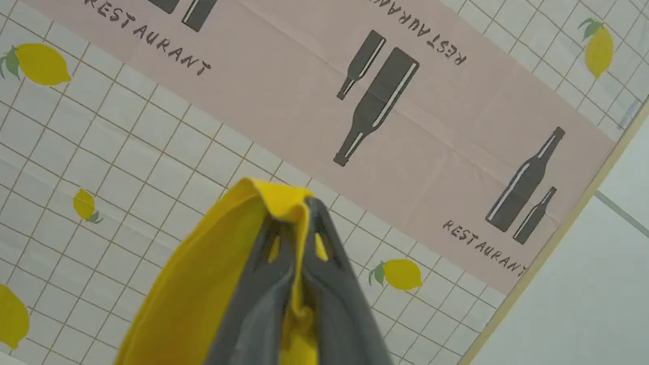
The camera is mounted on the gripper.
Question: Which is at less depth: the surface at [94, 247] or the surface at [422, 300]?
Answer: The surface at [94, 247].

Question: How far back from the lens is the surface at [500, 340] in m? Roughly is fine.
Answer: About 0.91 meters.

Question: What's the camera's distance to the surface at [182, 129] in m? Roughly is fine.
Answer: About 0.51 meters.

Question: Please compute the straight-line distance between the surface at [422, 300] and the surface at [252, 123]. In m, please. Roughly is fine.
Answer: About 0.38 meters.

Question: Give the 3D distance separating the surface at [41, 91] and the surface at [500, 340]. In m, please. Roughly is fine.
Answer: About 0.99 meters.

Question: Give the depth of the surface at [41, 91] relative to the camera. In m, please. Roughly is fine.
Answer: About 0.46 meters.

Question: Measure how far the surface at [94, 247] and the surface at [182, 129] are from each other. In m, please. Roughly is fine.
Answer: About 0.21 meters.

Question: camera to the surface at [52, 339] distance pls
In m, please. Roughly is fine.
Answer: About 0.53 meters.

